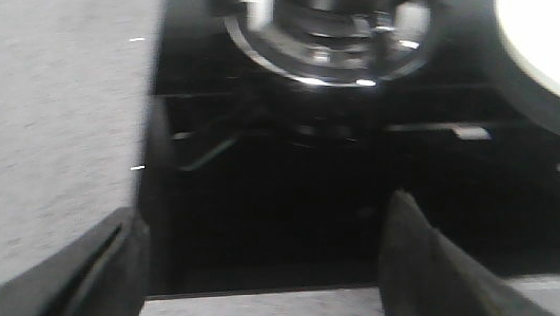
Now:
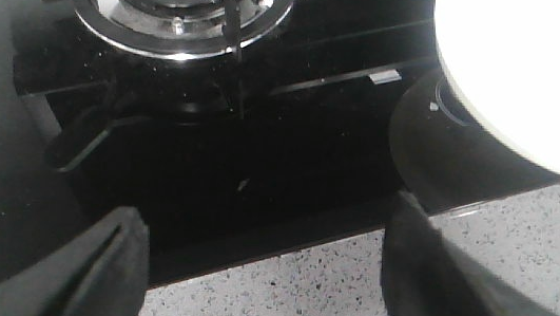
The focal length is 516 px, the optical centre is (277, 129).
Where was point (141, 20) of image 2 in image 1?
[287, 44]
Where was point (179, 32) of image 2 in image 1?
[320, 59]
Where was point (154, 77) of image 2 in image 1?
[288, 97]
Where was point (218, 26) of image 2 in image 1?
[356, 60]
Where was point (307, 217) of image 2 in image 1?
hidden
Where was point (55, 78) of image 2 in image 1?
[204, 85]
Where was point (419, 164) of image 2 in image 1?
[547, 227]
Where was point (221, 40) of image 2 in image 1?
[359, 73]
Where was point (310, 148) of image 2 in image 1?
[434, 190]
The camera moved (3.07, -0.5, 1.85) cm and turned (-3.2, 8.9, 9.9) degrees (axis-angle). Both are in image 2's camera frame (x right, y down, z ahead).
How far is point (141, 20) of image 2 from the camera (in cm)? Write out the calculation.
In image 1: (287, 44)
Lens distortion: small
Without the rotation = (287, 44) rotated by (3.2, -8.9, -9.9) degrees = (189, 20)
Shift in x = 189 - 141 = 48 px
Pixels from centre = 189 - 277 = -88 px
Depth = (focal length · move right - pixels from centre · move ahead) / shift = (516 · 3.07 - (-88) · 1.85) / 48 = (1584.12 - (-162.8)) / 48 = 1746.92 / 48 = 36.4 cm
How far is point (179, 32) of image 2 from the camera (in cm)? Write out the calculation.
In image 1: (320, 59)
Lens distortion: small
Without the rotation = (320, 59) rotated by (3.2, -8.9, -9.9) degrees = (225, 30)
Shift in x = 225 - 179 = 46 px
Pixels from centre = 225 - 277 = -52 px
Depth = (focal length · move right - pixels from centre · move ahead) / shift = (516 · 3.07 - (-52) · 1.85) / 46 = (1584.12 - (-96.2)) / 46 = 1680.32 / 46 = 36.5 cm
